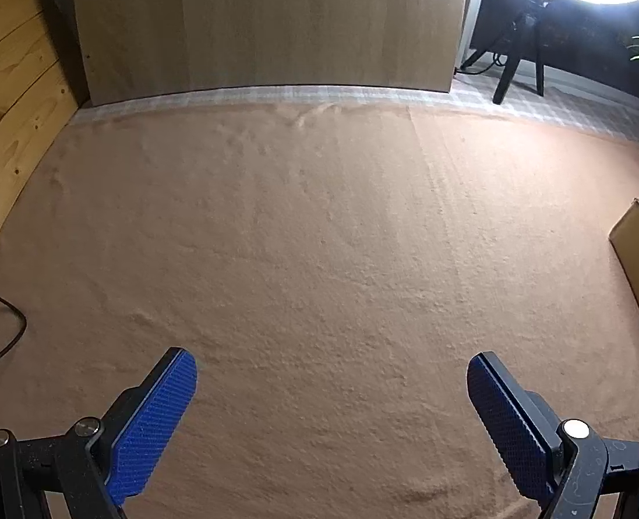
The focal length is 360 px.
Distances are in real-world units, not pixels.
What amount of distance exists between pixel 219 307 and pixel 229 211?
0.099 meters

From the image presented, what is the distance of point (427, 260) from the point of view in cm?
29.7

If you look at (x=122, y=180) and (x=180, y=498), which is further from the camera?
(x=122, y=180)

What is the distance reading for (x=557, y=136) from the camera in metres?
0.428

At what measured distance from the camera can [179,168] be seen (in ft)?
1.166

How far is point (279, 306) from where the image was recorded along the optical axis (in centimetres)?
27.0

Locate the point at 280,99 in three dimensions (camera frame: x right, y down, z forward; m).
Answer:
(-0.053, -0.210, 0.437)

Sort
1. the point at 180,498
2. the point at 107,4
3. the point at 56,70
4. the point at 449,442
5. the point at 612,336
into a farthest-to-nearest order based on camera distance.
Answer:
the point at 56,70 > the point at 107,4 > the point at 612,336 > the point at 449,442 > the point at 180,498

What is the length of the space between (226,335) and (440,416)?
0.539 feet

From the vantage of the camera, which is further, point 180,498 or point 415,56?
point 415,56

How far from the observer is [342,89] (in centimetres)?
45.7

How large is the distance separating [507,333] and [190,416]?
248mm

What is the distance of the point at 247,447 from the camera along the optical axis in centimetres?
20.9

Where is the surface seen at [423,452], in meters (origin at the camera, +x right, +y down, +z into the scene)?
(0.068, 0.130, 0.208)

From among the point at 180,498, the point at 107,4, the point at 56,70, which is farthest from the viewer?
the point at 56,70

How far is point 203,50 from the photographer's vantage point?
1.350 feet

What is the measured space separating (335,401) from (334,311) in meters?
0.068

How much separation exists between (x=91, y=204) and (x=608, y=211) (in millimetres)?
612

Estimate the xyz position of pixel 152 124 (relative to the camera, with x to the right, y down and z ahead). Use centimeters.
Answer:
(-21.9, -17.3, 40.5)

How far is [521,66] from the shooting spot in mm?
544

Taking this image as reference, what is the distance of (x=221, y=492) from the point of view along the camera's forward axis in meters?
0.190

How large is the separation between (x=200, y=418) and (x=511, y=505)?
226 mm
